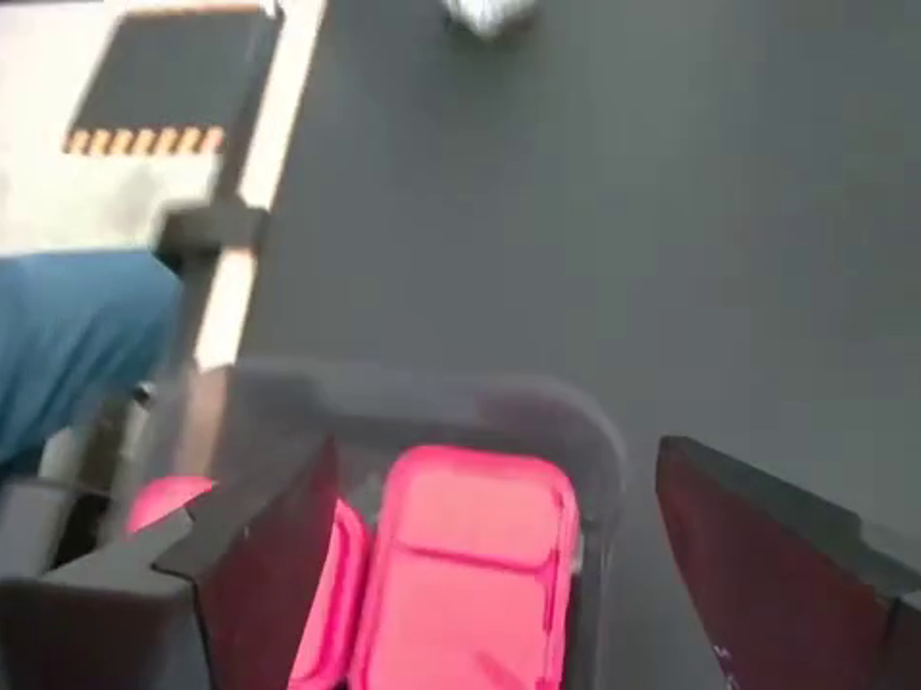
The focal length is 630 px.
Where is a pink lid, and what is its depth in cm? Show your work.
Position in the image: (477, 529)
Opposite edges: (373, 565), (568, 588)
Size in pixels = √((568 - 373)² + (588 - 565)²) = 196 px
Physical size ≈ 4.7 cm
Distance = focal length × physical size / size in pixels = 630 × 4.7 / 196 = 15.1 cm
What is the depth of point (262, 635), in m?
0.07
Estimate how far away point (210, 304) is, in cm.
29.7
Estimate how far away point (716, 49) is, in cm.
30.1
